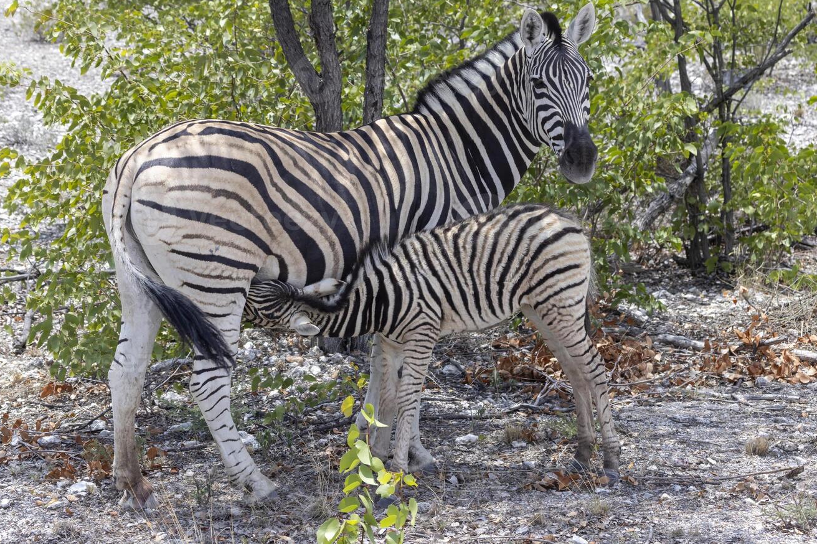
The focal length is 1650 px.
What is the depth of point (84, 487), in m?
10.391
